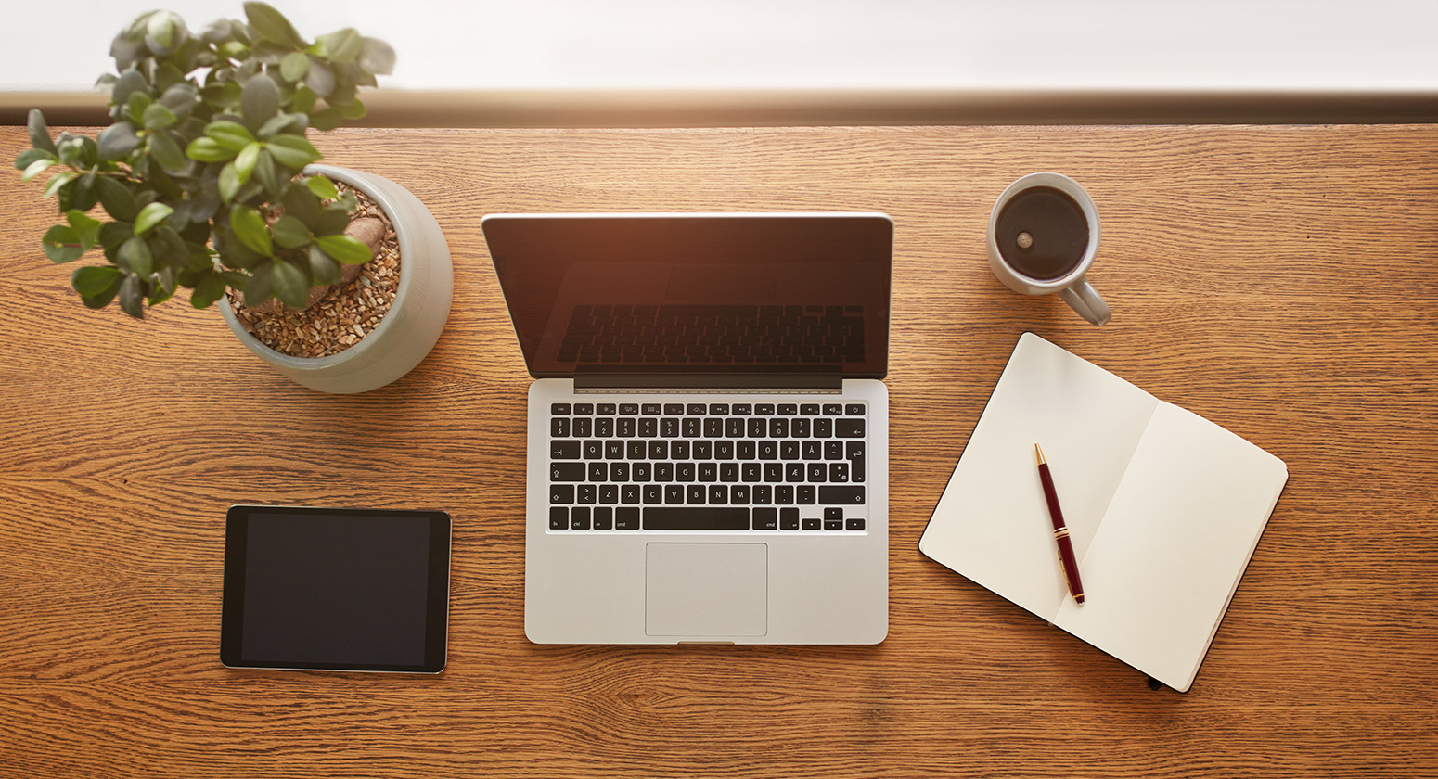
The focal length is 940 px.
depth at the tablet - 806 mm
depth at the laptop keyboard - 809 mm
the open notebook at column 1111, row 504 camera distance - 803 mm
